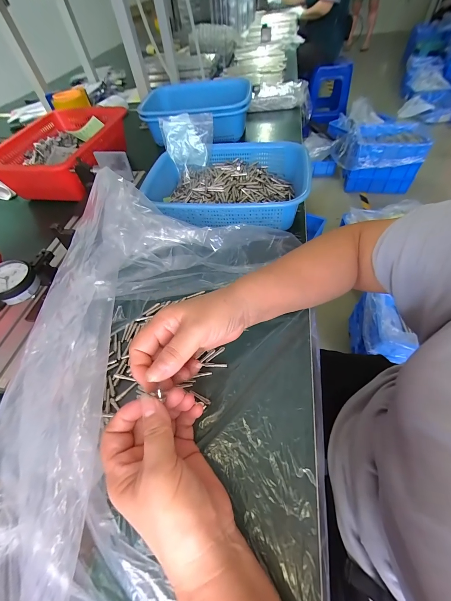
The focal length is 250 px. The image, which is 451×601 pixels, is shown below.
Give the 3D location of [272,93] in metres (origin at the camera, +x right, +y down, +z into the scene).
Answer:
(0.139, -0.614, 0.747)

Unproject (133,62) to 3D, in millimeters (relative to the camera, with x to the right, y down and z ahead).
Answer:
(-256, -662, 699)

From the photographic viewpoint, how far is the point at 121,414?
21.7cm

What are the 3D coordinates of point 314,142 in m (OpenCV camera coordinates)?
(0.656, -1.157, 1.847)

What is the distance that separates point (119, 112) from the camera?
0.636m

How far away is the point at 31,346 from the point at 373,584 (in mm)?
456

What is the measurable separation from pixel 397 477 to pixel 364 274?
223mm

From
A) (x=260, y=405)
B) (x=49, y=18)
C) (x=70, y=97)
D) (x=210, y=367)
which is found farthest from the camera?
(x=49, y=18)

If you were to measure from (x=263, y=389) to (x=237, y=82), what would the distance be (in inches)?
33.40

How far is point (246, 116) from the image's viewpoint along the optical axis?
77.3cm

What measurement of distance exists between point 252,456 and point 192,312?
0.513ft

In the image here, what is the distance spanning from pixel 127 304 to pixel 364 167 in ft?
5.652

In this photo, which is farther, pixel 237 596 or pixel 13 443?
pixel 13 443

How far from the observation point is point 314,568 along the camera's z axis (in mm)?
204

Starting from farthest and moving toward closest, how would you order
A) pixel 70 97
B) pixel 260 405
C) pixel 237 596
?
pixel 70 97 → pixel 260 405 → pixel 237 596

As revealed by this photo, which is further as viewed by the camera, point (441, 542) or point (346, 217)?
point (346, 217)

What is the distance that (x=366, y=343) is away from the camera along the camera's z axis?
33.12 inches

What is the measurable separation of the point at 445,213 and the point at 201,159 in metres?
0.423

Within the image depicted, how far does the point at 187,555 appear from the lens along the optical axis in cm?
15.9

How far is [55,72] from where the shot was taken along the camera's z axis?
1017 millimetres

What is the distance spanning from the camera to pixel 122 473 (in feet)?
0.623

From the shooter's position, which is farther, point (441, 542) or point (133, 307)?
point (133, 307)

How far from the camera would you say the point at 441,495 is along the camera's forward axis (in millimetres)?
180
